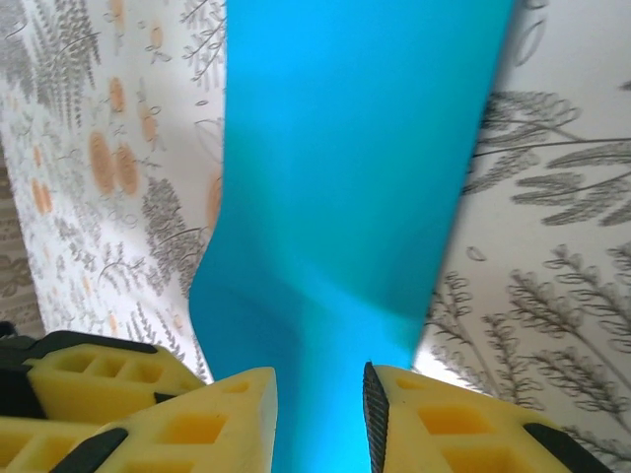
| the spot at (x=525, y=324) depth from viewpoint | 8.3 cm |
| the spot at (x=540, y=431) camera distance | 6.0 cm |
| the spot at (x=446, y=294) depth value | 9.5 cm |
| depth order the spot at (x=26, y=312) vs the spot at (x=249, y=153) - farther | the spot at (x=26, y=312) |
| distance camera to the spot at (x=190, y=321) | 19.6 cm |
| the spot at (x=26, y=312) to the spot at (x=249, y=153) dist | 67.0 cm |
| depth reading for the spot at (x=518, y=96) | 7.5 cm |
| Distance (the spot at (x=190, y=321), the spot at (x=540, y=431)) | 16.9 cm |
